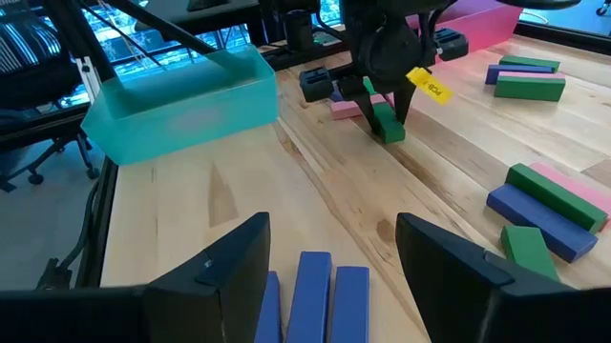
Seen from the wrist camera, the pink block at pixel x=597, y=195 is offset from the fingertips by 22.4 cm right.
The along-axis distance from the fingertips to the green block at pixel x=527, y=180 works out to 15.0 cm.
Relative to my fingers, the green block at pixel x=527, y=180 is on my right.
To grasp the purple block at pixel x=569, y=239, the jaws have to slide right.
The axial distance from the jaws to the pink block at pixel x=597, y=195 is 13.5 cm.
Counting only the direction the gripper points, the purple block at pixel x=569, y=239 is ahead of the jaw tips by 9.9 cm.
